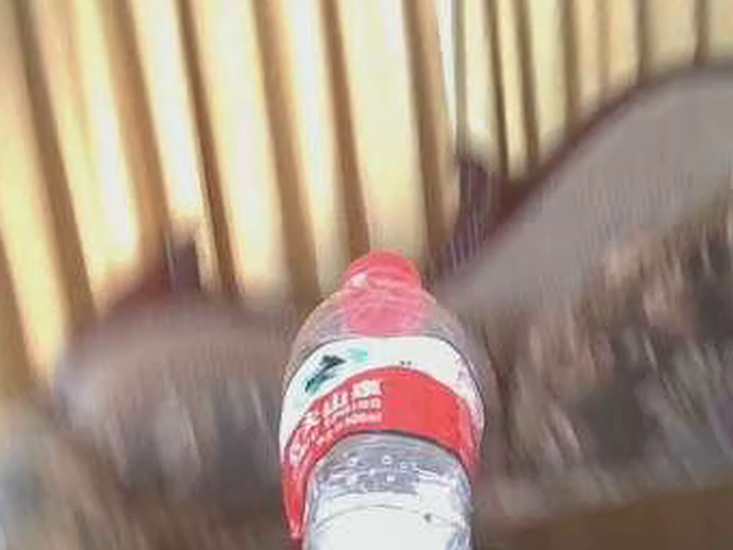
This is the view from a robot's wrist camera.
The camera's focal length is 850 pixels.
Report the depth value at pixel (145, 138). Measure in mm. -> 2046
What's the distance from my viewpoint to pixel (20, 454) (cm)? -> 127.7
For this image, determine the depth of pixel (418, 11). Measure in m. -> 2.122
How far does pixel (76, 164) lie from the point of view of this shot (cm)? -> 203.1
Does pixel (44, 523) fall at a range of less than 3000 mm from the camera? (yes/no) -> yes
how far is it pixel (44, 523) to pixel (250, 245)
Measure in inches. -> 44.8
